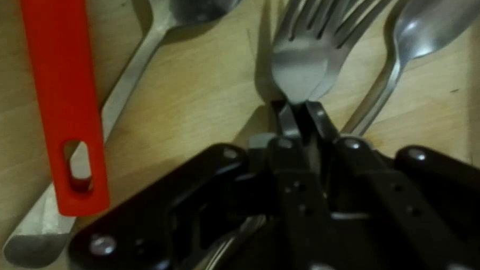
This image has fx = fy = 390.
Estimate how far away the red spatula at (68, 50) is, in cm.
12.6
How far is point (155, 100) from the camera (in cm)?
16.2
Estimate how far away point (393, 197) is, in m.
0.09
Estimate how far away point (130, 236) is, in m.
0.09
